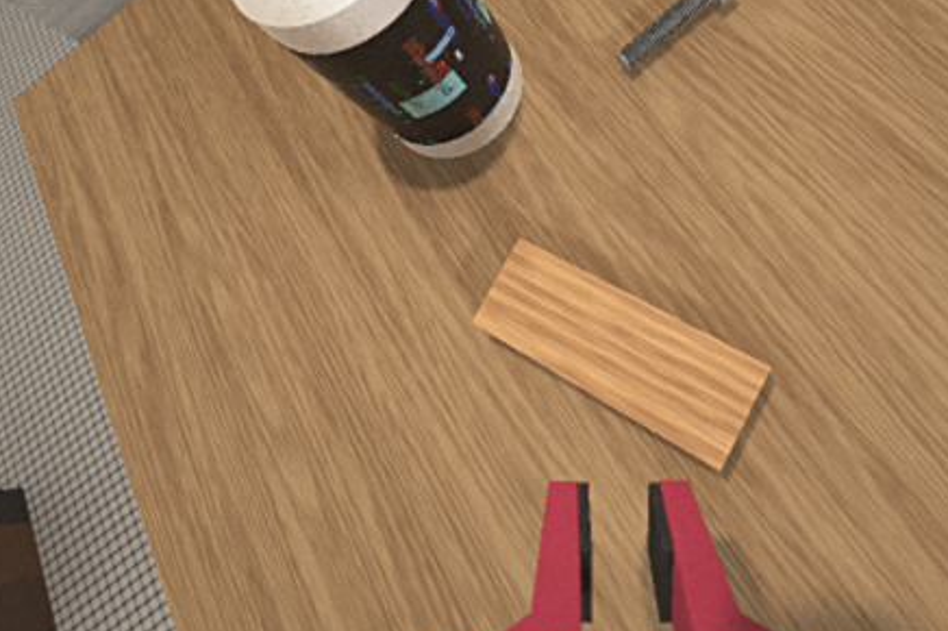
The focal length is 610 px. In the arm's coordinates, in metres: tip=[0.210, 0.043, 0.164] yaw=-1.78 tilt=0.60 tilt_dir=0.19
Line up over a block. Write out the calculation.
Block: pixel (625, 351)
Where the gripper would land if lowered vertically: (667, 474)
Gap right in the picture ≈ -0.011 m
Gap up in the picture ≈ 0.043 m
Picture right, in the arm's axes = (cos(yaw), sin(yaw)) = (cos(-1.78), sin(-1.78)) = (-0.208, -0.978)
Picture up, in the arm's axes = (-sin(yaw), cos(yaw)) = (0.978, -0.208)
Move = gap right × picture right + gap up × picture up = -0.011 × (-0.208, -0.978) + 0.043 × (0.978, -0.208) = (0.044, 0.002) m
Target = tip + move = (0.210, 0.043) + (0.044, 0.002) = (0.254, 0.045) m
Distance to move = √(0.044² + 0.002²) = 0.044 m
Lined up to begin with (within 0.02 m)? 0.044 ≥ 0.02, so no
